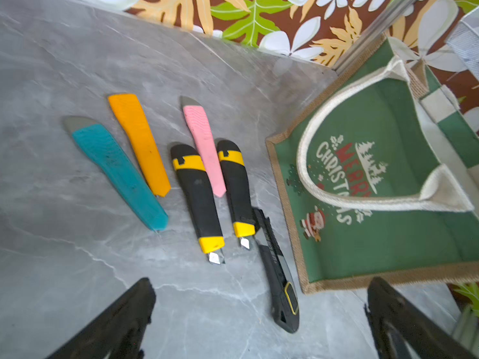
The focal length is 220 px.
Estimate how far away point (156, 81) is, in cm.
34.4
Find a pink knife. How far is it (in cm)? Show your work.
Location: (197, 121)
Edges: (188, 97), (224, 193)
Apparent size = sqrt((224 - 188)^2 + (193 - 97)^2) = 103 px
True size: about 16.6 cm
Depth = focal length * true size / apparent size = 220 * 16.6 / 103 = 35.5 cm
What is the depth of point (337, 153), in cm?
30.4
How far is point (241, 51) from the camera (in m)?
0.50
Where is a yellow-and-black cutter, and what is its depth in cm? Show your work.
Location: (191, 172)
Edges: (181, 144), (221, 263)
Apparent size = sqrt((221 - 181)^2 + (263 - 144)^2) = 126 px
True size: about 16.0 cm
Depth = focal length * true size / apparent size = 220 * 16.0 / 126 = 27.9 cm
